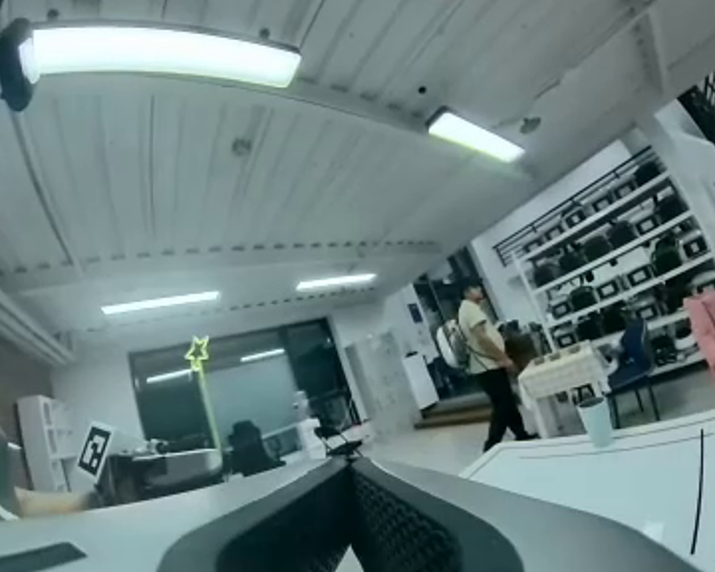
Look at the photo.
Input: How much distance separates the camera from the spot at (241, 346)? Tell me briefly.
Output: I'd say 4.74 m.
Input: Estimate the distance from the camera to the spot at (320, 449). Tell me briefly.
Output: About 4.02 m.
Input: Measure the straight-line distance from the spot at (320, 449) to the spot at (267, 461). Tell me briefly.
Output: Somewhere around 0.80 m.
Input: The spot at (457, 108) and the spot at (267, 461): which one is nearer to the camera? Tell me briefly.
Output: Closer: the spot at (457, 108)
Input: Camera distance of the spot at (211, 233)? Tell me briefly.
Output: Around 2.70 m.
